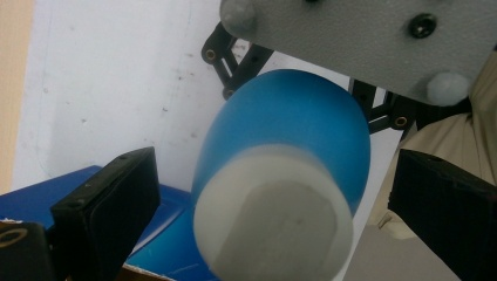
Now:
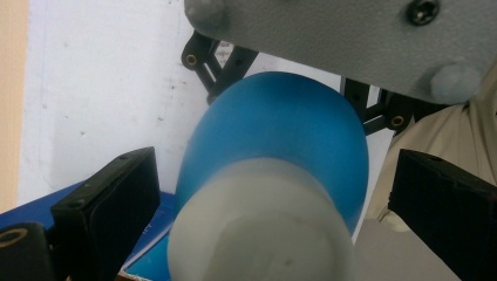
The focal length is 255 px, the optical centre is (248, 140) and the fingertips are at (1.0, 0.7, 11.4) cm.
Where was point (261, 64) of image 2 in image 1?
[273, 60]
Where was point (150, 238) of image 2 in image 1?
[152, 229]
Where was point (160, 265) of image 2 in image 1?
[160, 256]
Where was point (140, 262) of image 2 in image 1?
[140, 254]
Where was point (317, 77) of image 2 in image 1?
[326, 77]
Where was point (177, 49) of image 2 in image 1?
[187, 40]
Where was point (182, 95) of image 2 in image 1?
[189, 86]
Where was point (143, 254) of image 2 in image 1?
[144, 245]
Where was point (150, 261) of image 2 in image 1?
[151, 253]
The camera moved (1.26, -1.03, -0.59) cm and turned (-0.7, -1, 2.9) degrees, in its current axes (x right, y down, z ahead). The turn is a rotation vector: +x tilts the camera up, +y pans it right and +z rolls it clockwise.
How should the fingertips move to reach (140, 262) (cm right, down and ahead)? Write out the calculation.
In image 1: (140, 254)
Lens distortion: small, but the parallax is too slight for a reliable depth
Depth by eye: about 22.2 cm
Right of the camera: about -9.6 cm
Down from the camera: about 10.7 cm
Offset = (right, down, depth) - fingertips = (-9.6, 10.7, 22.2) - (1.0, 0.7, 11.4) = (-10.6, 10.0, 10.8) cm
Between the fingers? no
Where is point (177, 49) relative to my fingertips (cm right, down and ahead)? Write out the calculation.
In image 1: (187, 40)
Lens distortion: small
Corrected for the turn = (187, 40) rotated by (0.7, 1, -2.9) degrees = (186, 40)
Shift in x = 186 - 177 = 9 px, too small to triangulate
Depth by eye: about 32.9 cm
Right of the camera = (x - centre x) * depth / focal length = (177 - 248) * 32.9 / 255 = -9.2 cm
Down from the camera = (y - centre y) * depth / focal length = (49 - 140) * 32.9 / 255 = -11.7 cm
Offset = (right, down, depth) - fingertips = (-9.2, -11.7, 32.9) - (1.0, 0.7, 11.4) = (-10.2, -12.4, 21.5) cm
Between the fingers? no
